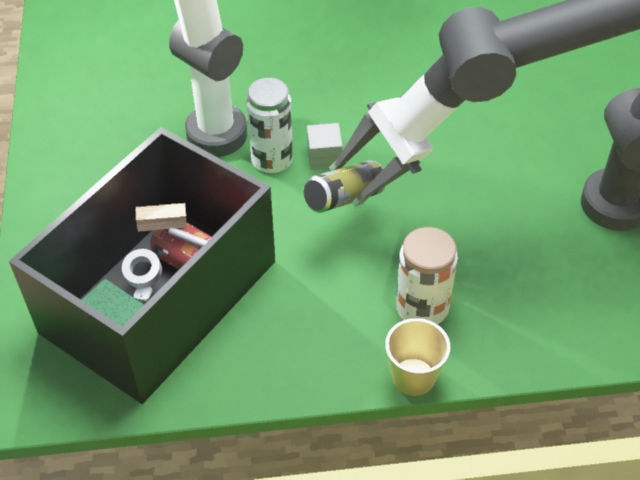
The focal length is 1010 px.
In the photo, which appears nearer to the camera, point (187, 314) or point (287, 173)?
point (187, 314)

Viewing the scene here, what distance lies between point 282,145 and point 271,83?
0.10 meters

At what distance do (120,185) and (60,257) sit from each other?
0.433ft

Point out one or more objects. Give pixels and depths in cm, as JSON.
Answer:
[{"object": "block", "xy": [161, 217], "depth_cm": 143.6}, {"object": "cup", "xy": [417, 354], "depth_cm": 140.5}]

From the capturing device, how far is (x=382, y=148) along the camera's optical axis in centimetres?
167.3

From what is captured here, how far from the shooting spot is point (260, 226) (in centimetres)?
142.5

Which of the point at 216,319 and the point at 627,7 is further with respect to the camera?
the point at 216,319

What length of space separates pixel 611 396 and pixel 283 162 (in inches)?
40.42

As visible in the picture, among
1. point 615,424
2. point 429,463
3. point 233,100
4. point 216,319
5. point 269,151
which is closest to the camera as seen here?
point 429,463

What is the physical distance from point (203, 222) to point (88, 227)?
0.677 ft

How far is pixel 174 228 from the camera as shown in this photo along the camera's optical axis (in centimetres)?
145.4

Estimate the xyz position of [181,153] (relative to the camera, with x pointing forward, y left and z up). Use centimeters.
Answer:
(146.3, 20.0, 12.5)

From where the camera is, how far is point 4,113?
2780 millimetres

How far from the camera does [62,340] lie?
1.40 meters

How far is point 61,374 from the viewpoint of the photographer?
55.33 inches

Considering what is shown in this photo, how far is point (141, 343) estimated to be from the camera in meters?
1.29

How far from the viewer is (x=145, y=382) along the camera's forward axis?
4.434ft

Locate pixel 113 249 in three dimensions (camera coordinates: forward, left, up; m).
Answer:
(1.495, 0.305, -0.014)
